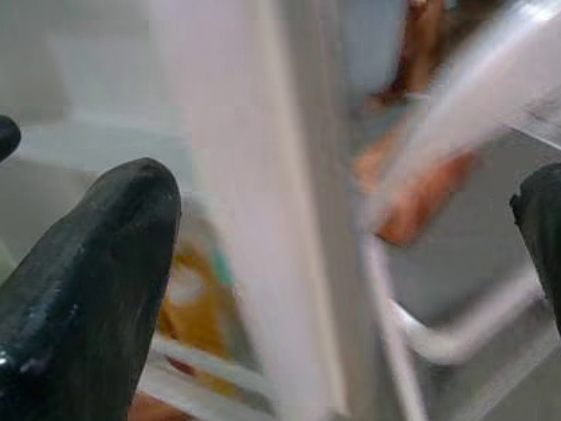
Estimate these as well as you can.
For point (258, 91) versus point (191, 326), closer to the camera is point (258, 91).
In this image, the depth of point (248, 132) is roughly fourteen inches.
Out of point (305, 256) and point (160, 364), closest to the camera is point (305, 256).
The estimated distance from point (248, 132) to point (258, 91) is one inch.
